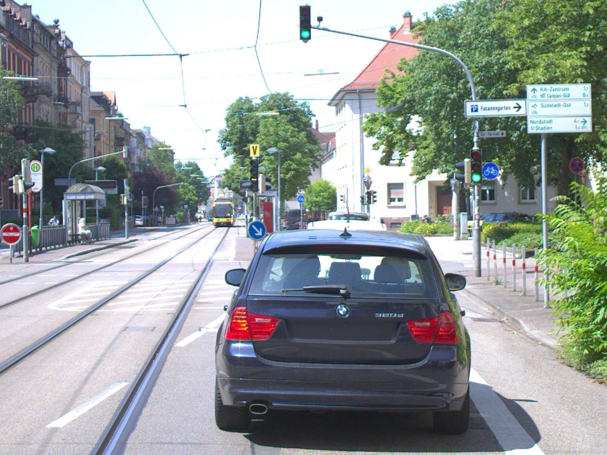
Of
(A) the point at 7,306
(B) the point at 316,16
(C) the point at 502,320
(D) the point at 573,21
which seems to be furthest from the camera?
(D) the point at 573,21

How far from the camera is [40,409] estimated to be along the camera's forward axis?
10985 millimetres

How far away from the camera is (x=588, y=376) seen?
557 inches

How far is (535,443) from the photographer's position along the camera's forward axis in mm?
9804

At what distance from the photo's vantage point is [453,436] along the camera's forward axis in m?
9.69

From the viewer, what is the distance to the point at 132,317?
21.0 metres

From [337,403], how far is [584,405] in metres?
3.73

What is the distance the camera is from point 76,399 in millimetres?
11739

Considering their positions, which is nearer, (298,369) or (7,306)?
(298,369)

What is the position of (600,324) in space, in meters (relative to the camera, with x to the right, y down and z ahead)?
(2.99, 0.97, 14.35)

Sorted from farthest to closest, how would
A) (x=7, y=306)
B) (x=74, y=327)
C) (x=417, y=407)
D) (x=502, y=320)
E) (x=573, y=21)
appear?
1. (x=573, y=21)
2. (x=7, y=306)
3. (x=502, y=320)
4. (x=74, y=327)
5. (x=417, y=407)

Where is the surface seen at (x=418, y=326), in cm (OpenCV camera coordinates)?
(72, 62, 898)

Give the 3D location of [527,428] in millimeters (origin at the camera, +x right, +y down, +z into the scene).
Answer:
(1664, 1483, 10605)

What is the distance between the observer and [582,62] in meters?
40.1

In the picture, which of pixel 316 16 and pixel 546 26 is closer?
pixel 316 16

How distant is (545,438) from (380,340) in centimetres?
175

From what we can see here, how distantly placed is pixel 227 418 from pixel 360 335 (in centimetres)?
121

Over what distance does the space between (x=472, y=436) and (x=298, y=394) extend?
1450 mm

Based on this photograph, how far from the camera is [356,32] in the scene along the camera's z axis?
34.3 metres

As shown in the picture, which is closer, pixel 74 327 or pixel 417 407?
pixel 417 407

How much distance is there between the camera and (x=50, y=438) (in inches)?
386

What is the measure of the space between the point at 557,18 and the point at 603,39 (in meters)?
2.85

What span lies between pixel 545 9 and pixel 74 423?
34096mm
